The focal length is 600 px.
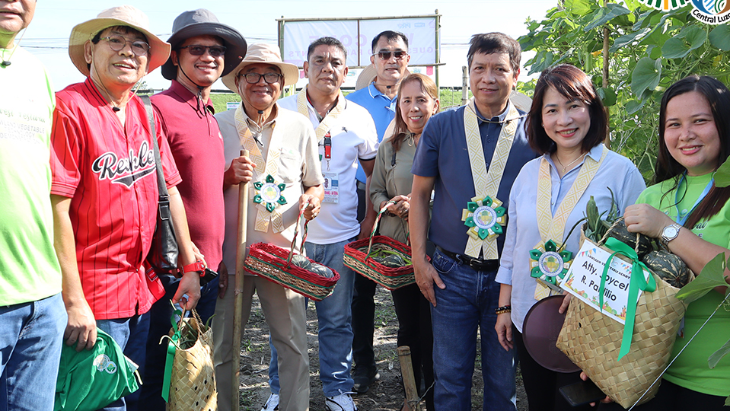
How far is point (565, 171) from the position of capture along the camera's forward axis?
2614mm

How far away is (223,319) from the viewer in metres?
3.31

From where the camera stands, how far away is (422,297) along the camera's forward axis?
379 centimetres

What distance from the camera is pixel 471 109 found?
9.89 ft

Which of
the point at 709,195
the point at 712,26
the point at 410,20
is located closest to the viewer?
the point at 709,195

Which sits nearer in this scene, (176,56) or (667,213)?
(667,213)

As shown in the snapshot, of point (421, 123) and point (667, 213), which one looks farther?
point (421, 123)

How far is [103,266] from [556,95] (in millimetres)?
1974

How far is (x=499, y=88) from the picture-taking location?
9.70ft

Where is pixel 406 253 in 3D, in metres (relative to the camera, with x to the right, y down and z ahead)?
(0.24, 0.29, 3.66)

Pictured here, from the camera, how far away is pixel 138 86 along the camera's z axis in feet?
8.95

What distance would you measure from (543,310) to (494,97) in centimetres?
110

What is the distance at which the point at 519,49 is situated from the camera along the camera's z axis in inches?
120

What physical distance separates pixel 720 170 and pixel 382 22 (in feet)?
33.0

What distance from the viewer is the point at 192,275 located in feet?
9.31

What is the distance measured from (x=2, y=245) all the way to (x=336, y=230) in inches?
91.7

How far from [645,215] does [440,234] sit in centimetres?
116

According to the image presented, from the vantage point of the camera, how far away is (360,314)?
15.0 feet

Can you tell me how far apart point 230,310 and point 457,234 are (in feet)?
4.42

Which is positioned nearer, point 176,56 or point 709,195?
point 709,195

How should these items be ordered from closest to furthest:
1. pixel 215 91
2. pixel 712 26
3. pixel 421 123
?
1. pixel 712 26
2. pixel 421 123
3. pixel 215 91

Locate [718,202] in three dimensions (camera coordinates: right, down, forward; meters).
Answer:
(1.15, -0.01, 2.02)

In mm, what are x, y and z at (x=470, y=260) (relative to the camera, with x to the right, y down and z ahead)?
(500, 265, 2921)
